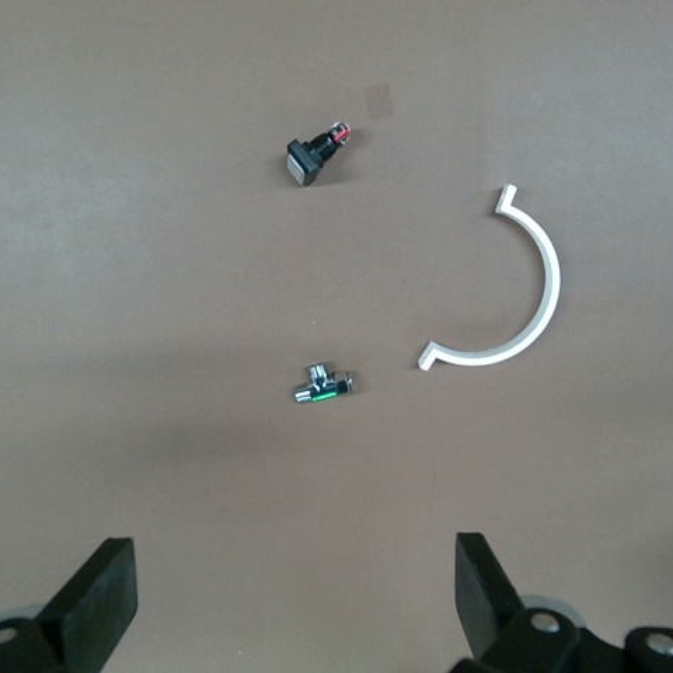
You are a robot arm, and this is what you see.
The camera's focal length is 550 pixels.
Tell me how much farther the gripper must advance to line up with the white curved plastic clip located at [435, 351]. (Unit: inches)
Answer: 15.0
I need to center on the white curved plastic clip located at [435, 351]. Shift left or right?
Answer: right
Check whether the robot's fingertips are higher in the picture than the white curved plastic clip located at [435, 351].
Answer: no
